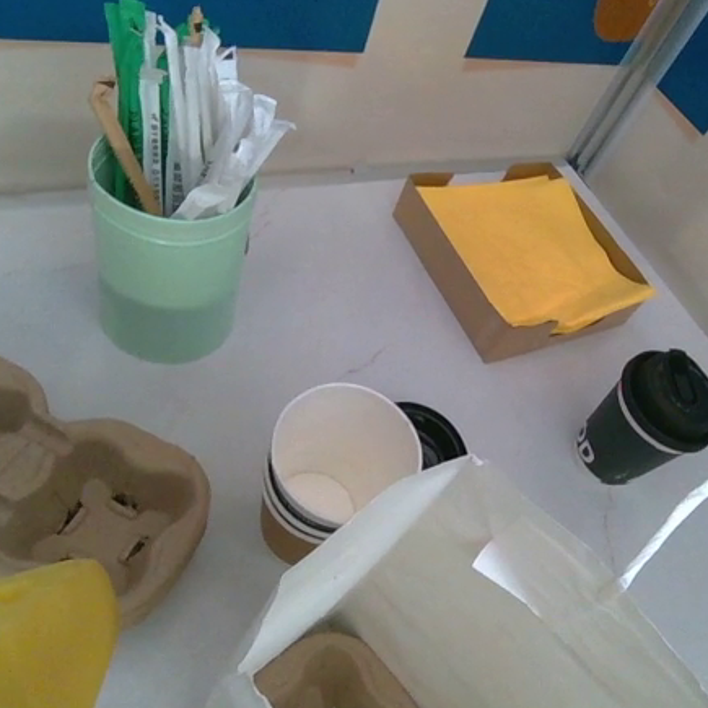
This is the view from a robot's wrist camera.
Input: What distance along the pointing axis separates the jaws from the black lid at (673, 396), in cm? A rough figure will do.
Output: About 37 centimeters.
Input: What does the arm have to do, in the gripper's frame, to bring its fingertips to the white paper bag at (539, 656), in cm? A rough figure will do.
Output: Right: 5 centimeters, down: 17 centimeters and forward: 12 centimeters.
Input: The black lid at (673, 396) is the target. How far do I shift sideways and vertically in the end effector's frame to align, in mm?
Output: Right: 191 millimeters and down: 174 millimeters.
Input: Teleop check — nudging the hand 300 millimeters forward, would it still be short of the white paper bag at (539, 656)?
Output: No.
